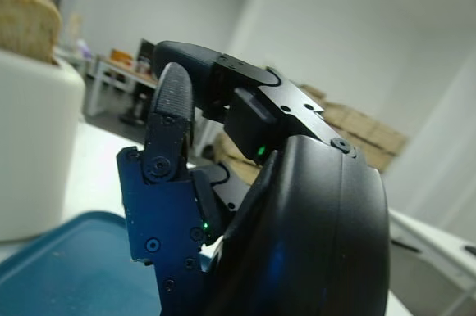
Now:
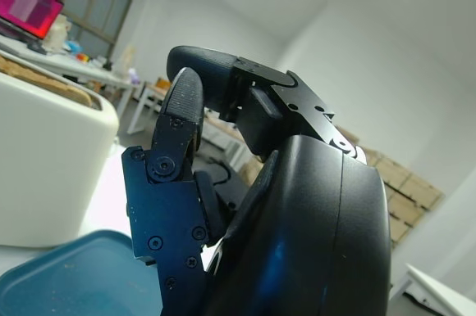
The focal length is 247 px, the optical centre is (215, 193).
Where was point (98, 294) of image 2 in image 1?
[99, 277]
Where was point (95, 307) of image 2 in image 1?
[98, 290]
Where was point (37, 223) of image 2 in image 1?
[12, 214]
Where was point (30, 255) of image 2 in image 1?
[12, 248]
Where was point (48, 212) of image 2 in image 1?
[23, 199]
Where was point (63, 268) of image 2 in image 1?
[54, 257]
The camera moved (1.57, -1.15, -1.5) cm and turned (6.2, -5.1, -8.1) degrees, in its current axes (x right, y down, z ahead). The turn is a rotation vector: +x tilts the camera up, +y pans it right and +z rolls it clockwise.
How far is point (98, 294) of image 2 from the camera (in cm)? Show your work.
In image 1: (99, 277)
Lens distortion: small
Corrected for the turn = (99, 277) rotated by (-6.2, 5.1, 8.1) degrees = (108, 288)
Disparity in x = 108 - 98 = 10 px
Pixels from centre = 108 - 215 = -107 px
Depth = (focal length * move right - pixels from centre * move ahead) / disparity = (247 * 1.57 - (-107) * (-1.5)) / 10 = (387.79 - 160.5) / 10 = 227.29 / 10 = 22.7 cm
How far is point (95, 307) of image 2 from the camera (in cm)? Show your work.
In image 1: (98, 290)
Lens distortion: small
Corrected for the turn = (98, 290) rotated by (-6.2, 5.1, 8.1) degrees = (105, 301)
Disparity in x = 105 - 95 = 10 px
Pixels from centre = 105 - 215 = -110 px
Depth = (focal length * move right - pixels from centre * move ahead) / disparity = (247 * 1.57 - (-110) * (-1.5)) / 10 = (387.79 - 165) / 10 = 222.79 / 10 = 22.3 cm
